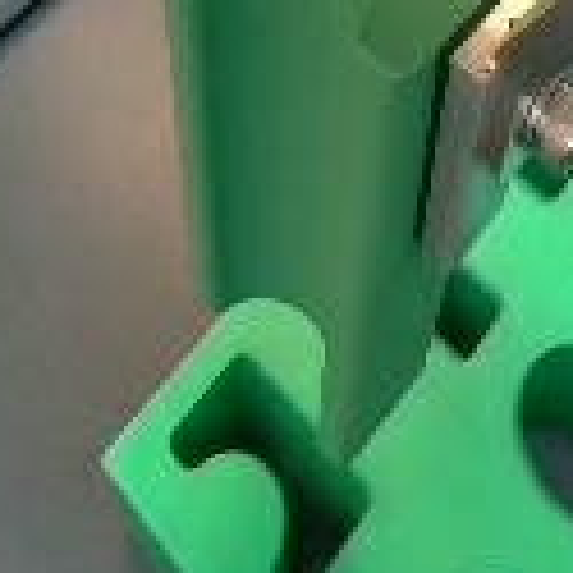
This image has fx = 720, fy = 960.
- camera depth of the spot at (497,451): 0.242 meters.
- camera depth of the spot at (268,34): 0.141 meters.
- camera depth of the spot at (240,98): 0.152 meters.
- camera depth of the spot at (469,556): 0.226 meters.
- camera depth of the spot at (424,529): 0.230 meters.
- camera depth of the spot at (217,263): 0.180 meters.
